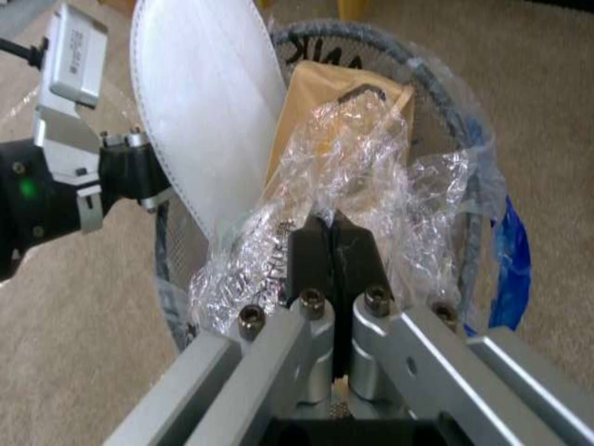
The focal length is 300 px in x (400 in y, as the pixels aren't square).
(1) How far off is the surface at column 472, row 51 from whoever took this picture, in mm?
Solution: about 685 mm
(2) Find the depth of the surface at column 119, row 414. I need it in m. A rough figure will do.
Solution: about 0.55 m
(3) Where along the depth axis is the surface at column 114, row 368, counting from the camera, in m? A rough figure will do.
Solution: about 0.59 m
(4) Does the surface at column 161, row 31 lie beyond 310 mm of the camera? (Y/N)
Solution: N
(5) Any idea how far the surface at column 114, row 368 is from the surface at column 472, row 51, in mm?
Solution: about 915 mm
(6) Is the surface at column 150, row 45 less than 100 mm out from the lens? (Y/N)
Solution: N
